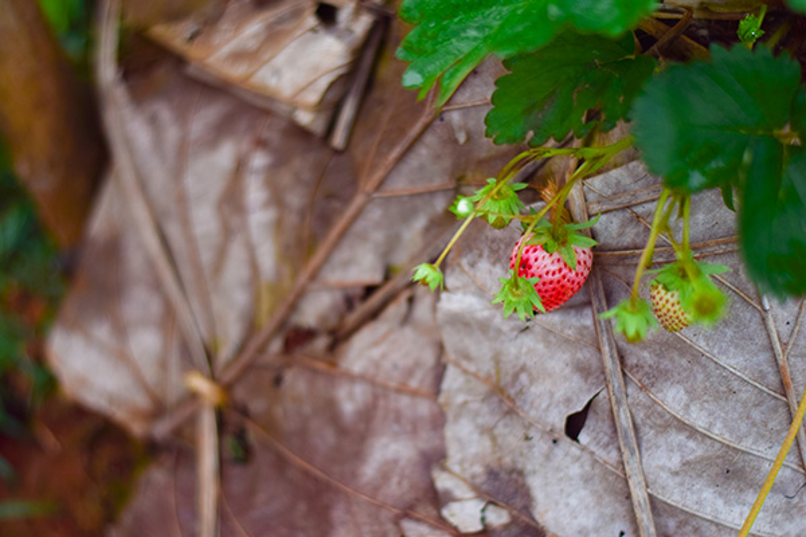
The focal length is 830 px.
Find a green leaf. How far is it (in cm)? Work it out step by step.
Location: (567, 89)
Opposite edges: (485, 121), (652, 58)
Apparent size = √((652 - 485)² + (121 - 58)²) = 178 px
Actual size ≈ 5.0 cm
Distance from the camera = focal length · actual size / apparent size = 830 · 5.0 / 178 = 23.3 cm
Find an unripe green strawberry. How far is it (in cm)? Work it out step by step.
Location: (668, 308)
Opposite edges: (653, 283), (681, 328)
Apparent size = √((681 - 653)² + (328 - 283)²) = 53 px
Actual size ≈ 1.4 cm
Distance from the camera = focal length · actual size / apparent size = 830 · 1.4 / 53 = 21.9 cm
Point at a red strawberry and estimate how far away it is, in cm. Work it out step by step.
Location: (552, 271)
Opposite edges: (509, 258), (583, 282)
Apparent size = √((583 - 509)² + (282 - 258)²) = 78 px
Actual size ≈ 2.2 cm
Distance from the camera = focal length · actual size / apparent size = 830 · 2.2 / 78 = 23.4 cm
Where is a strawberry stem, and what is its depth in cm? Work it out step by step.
Location: (533, 155)
Opposite edges: (434, 262), (628, 136)
Apparent size = √((628 - 434)² + (262 - 136)²) = 231 px
Actual size ≈ 6.7 cm
Distance from the camera = focal length · actual size / apparent size = 830 · 6.7 / 231 = 24.1 cm
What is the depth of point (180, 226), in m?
0.37
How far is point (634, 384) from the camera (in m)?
0.25
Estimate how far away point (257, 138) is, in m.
0.34
